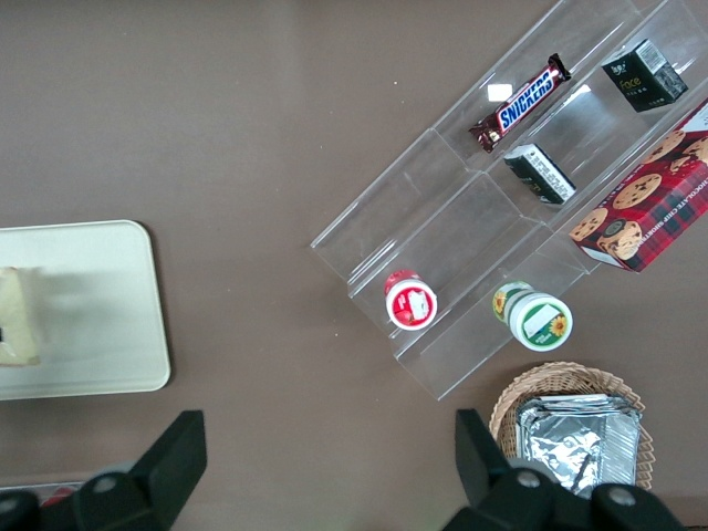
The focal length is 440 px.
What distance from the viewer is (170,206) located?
0.615 meters

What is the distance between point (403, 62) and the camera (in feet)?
1.889

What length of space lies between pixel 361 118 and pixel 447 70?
5.03 inches

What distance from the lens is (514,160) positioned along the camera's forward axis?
48.0 cm

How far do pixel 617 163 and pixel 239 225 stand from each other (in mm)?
493

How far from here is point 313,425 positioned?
66.6 centimetres

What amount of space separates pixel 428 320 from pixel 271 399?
34.2 centimetres

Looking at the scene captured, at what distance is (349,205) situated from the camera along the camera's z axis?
0.608m

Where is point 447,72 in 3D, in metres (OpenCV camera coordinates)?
(0.113, -0.249, 0.576)

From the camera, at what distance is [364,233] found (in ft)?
2.025

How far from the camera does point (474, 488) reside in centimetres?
11.8

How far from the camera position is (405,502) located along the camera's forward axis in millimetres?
683

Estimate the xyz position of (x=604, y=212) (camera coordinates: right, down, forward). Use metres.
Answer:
(0.256, -0.052, 0.463)

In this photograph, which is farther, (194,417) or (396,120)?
(396,120)

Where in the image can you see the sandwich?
(16, 315)

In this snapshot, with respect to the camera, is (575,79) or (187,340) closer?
(575,79)

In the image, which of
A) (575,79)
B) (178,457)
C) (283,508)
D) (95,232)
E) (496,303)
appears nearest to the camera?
(178,457)

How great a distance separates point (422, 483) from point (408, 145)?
50.7 cm
